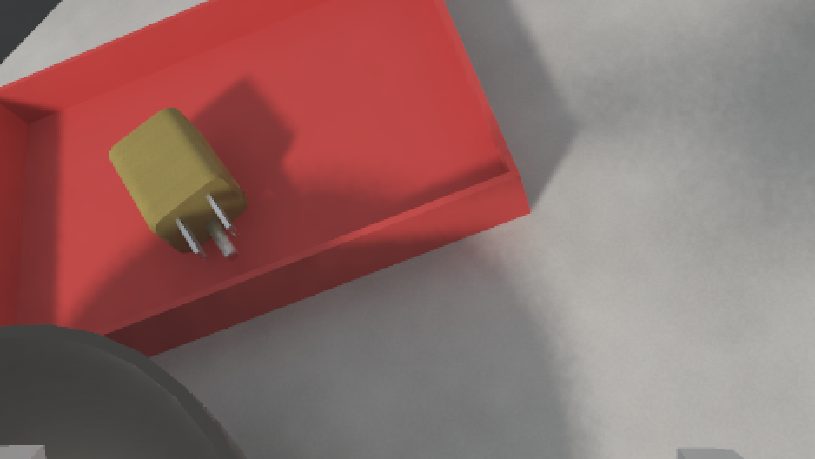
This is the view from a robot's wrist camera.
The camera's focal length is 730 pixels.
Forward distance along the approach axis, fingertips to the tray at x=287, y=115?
About 0.172 metres, forward only.

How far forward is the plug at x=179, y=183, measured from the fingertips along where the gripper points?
0.128 metres along the approach axis.

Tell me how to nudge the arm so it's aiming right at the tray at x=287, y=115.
Adjust 0.041 metres to the left and 0.023 metres up.

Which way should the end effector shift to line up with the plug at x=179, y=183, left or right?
The plug at x=179, y=183? left.

